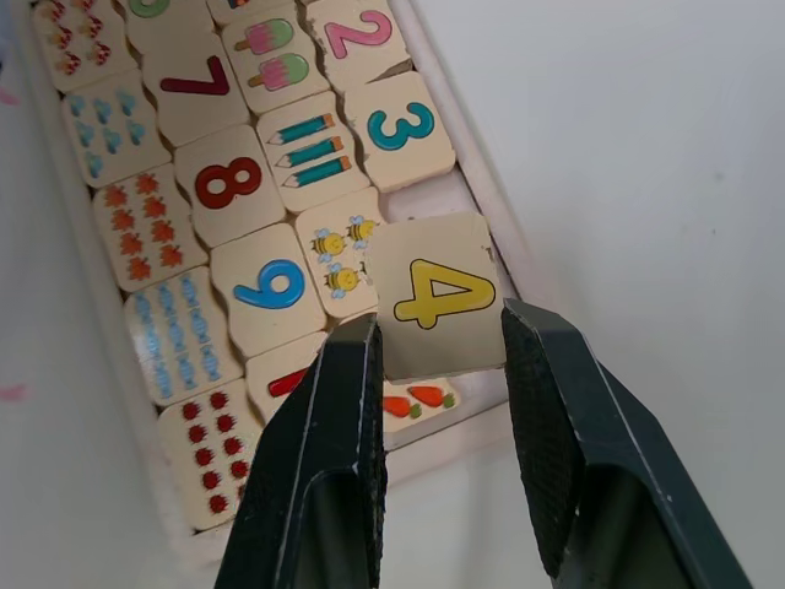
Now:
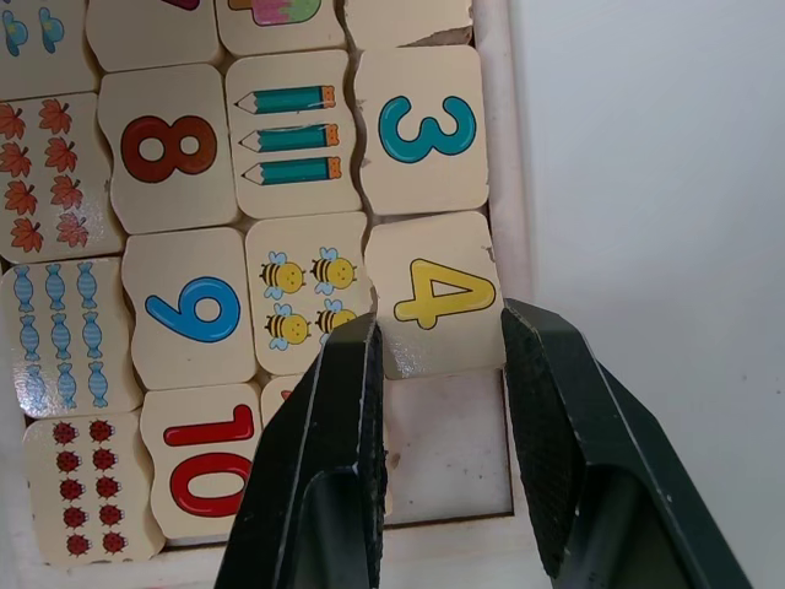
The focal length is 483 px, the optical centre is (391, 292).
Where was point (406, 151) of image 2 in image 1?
[391, 142]
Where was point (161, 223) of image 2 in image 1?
[233, 233]
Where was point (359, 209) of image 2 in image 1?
[370, 185]
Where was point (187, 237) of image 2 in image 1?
[254, 237]
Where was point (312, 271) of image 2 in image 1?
[348, 235]
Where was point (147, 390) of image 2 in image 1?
[248, 358]
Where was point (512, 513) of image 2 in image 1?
hidden
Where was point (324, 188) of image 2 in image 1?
[341, 178]
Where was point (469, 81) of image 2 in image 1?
[419, 91]
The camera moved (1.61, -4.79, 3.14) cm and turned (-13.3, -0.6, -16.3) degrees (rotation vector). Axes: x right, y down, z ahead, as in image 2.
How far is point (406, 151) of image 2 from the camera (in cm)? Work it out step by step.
Match in image 1: (391, 142)
Lens distortion: small
Corrected for the turn = (391, 142) rotated by (13.3, 0.6, 16.3) degrees = (460, 16)
Disparity in y = 16 - 151 = -135 px
Pixels from centre = 16 - 292 = -276 px
Depth = (focal length × move down - pixels from centre × move ahead) / disparity = (483 × (-4.79) - (-276) × 3.14) / (-135) = (-2313.57 - (-866.64)) / (-135) = -1446.93 / (-135) = 10.7 cm
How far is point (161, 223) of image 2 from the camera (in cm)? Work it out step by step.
Match in image 1: (233, 233)
Lens distortion: small
Corrected for the turn = (233, 233) rotated by (13.3, 0.6, 16.3) degrees = (269, 70)
Disparity in y = 70 - 223 = -153 px
Pixels from centre = 70 - 292 = -222 px
Depth = (focal length × move down - pixels from centre × move ahead) / disparity = (483 × (-4.79) - (-222) × 3.14) / (-153) = (-2313.57 - (-697.08)) / (-153) = -1616.49 / (-153) = 10.6 cm
